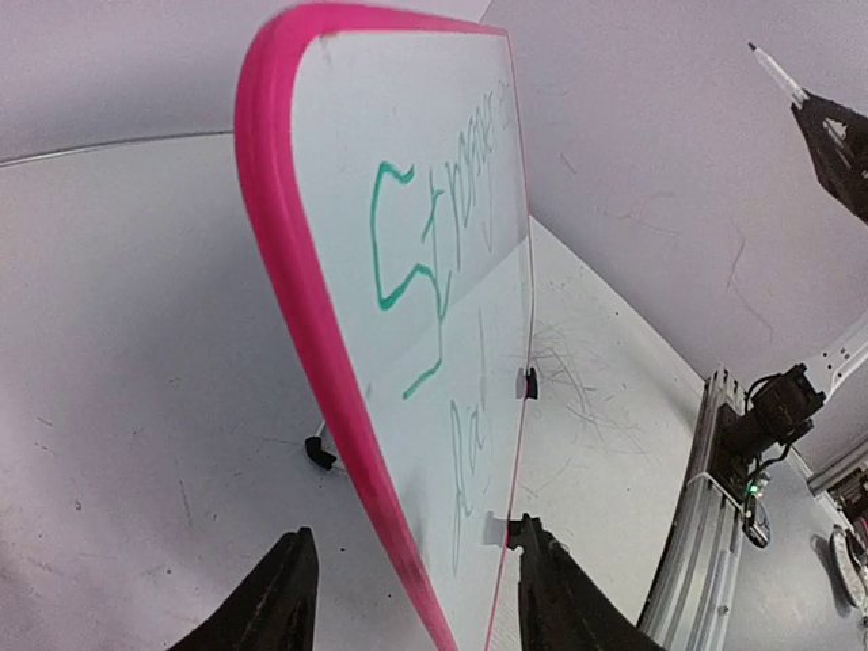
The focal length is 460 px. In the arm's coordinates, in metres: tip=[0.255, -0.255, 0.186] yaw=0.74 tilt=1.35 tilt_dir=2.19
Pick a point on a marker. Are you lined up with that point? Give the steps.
Marker: at (788, 84)
Going straight down, the gripper lands at: (416, 556)
Gap right in the image ≈ 0.166 m
Gap up in the image ≈ 0.203 m
Image right, in the arm's axes = (cos(yaw), sin(yaw)) = (cos(0.74), sin(0.74)) = (0.738, 0.674)
Image up, in the arm's axes = (-sin(yaw), cos(yaw)) = (-0.674, 0.738)
Move = gap right × image right + gap up × image up = 0.166 × (0.738, 0.674) + 0.203 × (-0.674, 0.738) = (-0.014, 0.262) m
Goal = tip + move = (0.255, -0.255) + (-0.014, 0.262) = (0.241, 0.007) m
Length of the move = √((-0.014)² + 0.262²) = 0.262 m
Lined up (within 0.02 m)? 0.262 ≥ 0.02, so no
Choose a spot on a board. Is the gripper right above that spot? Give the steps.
Board: at (377, 134)
Going straight down, the gripper lands at: (416, 556)
Gap right in the image ≈ -0.040 m
Gap up in the image ≈ 0.044 m
Image right, in the arm's axes = (cos(yaw), sin(yaw)) = (cos(0.74), sin(0.74)) = (0.738, 0.674)
Image up, in the arm's axes = (-sin(yaw), cos(yaw)) = (-0.674, 0.738)
Move = gap right × image right + gap up × image up = -0.040 × (0.738, 0.674) + 0.044 × (-0.674, 0.738) = (-0.059, 0.006) m
Goal = tip + move = (0.255, -0.255) + (-0.059, 0.006) = (0.196, -0.249) m
Length of the move = √((-0.059)² + 0.006²) = 0.059 m
Lined up (within 0.02 m)? 0.059 ≥ 0.02, so no
